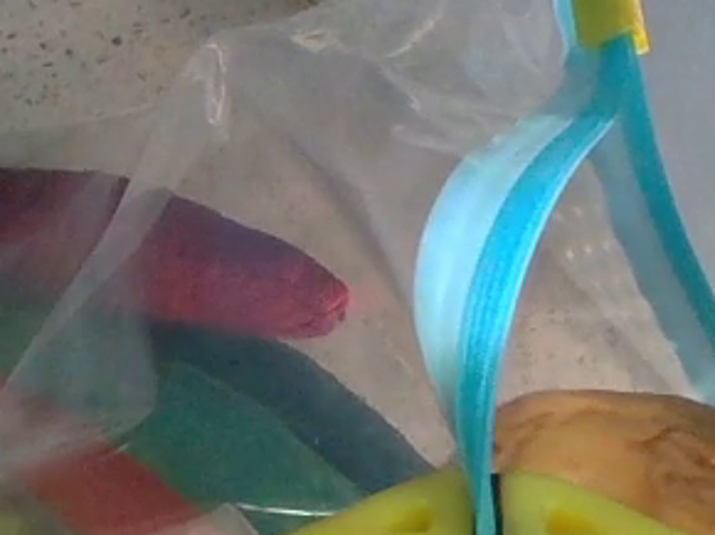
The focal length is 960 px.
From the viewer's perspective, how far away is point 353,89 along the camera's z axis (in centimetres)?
32.5

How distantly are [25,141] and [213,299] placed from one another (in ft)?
0.311

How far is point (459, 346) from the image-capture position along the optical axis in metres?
0.087

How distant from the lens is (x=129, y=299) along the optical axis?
0.270 meters

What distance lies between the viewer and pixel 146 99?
0.323 meters

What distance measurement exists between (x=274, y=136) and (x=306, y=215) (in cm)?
2.9

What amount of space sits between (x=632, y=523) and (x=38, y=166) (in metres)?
0.270

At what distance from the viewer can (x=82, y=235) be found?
0.286 meters

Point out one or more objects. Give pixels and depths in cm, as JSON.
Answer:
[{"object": "bag", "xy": [57, 326], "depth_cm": 26.8}, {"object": "zipper", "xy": [516, 228], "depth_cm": 9.1}]

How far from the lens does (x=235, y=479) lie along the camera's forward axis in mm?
246

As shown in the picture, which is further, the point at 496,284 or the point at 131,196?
the point at 131,196

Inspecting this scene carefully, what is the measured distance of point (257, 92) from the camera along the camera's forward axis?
32.5cm

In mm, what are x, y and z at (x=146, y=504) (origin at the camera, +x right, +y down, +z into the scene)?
(-51, 57, 249)

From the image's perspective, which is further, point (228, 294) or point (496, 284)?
point (228, 294)

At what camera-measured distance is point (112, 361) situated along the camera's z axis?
0.864ft

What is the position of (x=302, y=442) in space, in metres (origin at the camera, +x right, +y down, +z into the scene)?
(-0.013, 0.043, 0.249)

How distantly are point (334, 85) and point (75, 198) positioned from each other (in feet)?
0.297
